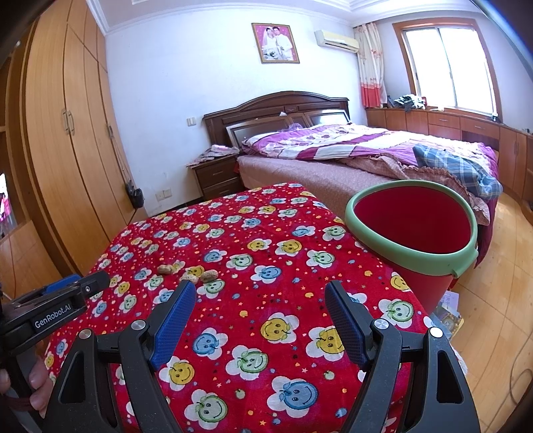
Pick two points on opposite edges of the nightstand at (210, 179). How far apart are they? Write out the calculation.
Physical size ~ 38.3 cm
Edges: (197, 183), (236, 172)
Size in the image = sqrt((236 - 197)**2 + (183 - 172)**2) = 41 px
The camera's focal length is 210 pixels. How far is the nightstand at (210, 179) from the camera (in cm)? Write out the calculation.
Depth = focal length * physical size / size in the image = 210 * 38.3 / 41 = 196.2 cm
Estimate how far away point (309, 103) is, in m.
2.277
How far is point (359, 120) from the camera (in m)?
2.734
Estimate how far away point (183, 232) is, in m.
0.435
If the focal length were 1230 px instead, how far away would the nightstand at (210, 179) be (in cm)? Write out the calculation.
Depth = focal length * physical size / size in the image = 1230 * 38.3 / 41 = 1149.0 cm
